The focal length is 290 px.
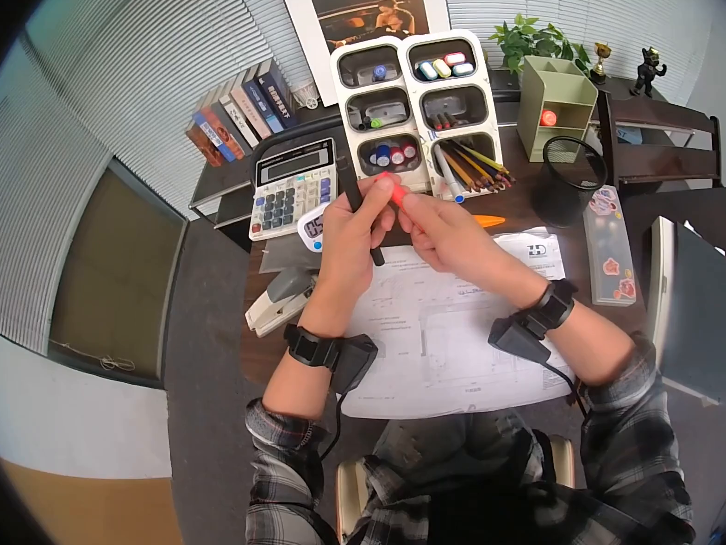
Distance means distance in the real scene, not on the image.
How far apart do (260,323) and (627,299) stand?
47.9cm

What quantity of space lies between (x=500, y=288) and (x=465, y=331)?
8.2 cm

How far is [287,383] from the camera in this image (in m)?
0.285

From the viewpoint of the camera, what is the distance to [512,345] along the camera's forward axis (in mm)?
242

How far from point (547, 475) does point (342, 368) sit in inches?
18.31

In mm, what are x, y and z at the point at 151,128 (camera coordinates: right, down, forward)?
(-943, -607, 860)

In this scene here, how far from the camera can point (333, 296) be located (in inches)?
11.04

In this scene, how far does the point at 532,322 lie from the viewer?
0.784 ft

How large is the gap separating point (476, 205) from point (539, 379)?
0.785ft

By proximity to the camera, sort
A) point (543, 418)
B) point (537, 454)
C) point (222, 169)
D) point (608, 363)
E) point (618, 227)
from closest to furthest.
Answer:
point (608, 363) → point (618, 227) → point (537, 454) → point (543, 418) → point (222, 169)

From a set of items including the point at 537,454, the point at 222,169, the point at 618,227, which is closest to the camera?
the point at 618,227

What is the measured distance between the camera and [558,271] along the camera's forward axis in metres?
0.288

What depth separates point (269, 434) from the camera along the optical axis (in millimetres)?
270

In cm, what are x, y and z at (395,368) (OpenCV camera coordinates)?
(3.6, 11.0, 31.1)

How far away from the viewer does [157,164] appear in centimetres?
109.0

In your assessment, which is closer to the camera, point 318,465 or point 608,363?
point 608,363

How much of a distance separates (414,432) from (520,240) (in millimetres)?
340

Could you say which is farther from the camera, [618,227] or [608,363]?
[618,227]

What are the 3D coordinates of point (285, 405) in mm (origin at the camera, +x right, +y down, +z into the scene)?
(-88, 146, 282)

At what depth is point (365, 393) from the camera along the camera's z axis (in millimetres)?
315

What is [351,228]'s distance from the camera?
0.268 meters

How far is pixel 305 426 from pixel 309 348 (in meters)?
0.093

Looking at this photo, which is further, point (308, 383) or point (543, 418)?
point (543, 418)
